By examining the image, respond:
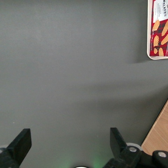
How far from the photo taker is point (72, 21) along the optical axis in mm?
512

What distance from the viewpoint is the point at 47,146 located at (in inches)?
25.21

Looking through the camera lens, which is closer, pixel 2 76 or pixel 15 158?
pixel 15 158

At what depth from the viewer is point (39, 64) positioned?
1.790 ft

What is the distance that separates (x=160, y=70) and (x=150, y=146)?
1.080 ft

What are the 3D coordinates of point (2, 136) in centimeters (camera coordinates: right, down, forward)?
(-38.4, 24.4, 61.8)

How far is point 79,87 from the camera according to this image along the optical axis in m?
0.57

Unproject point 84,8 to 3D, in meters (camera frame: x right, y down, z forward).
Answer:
(0.000, -0.280, 0.504)

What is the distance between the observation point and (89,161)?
670 mm

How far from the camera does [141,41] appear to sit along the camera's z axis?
541 mm

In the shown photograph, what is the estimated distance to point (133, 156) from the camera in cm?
9.6

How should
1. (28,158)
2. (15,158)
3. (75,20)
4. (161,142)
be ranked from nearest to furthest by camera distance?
1. (15,158)
2. (75,20)
3. (161,142)
4. (28,158)

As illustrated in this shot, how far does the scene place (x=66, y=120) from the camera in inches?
24.05

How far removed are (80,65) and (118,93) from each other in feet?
0.68

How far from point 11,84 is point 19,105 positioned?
0.323 ft

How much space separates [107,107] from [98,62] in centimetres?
20.3

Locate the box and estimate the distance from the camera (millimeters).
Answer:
[166, 31], 462 millimeters

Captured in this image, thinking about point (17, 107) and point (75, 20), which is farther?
point (17, 107)
